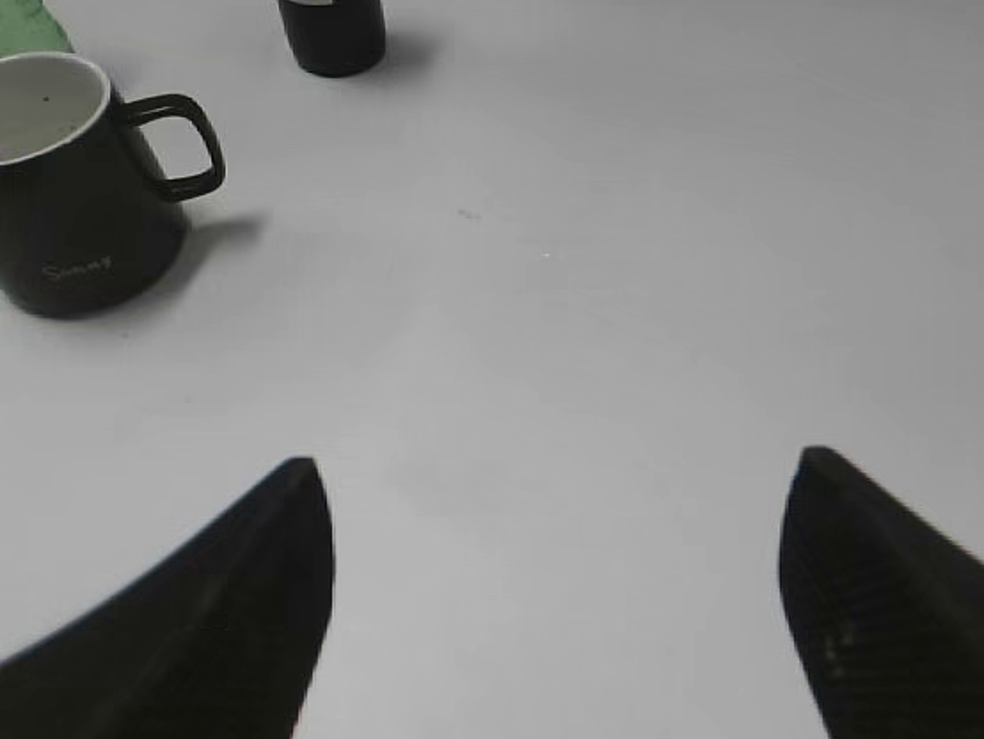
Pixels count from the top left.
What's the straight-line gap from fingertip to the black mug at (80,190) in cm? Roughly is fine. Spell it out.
thirty-three centimetres
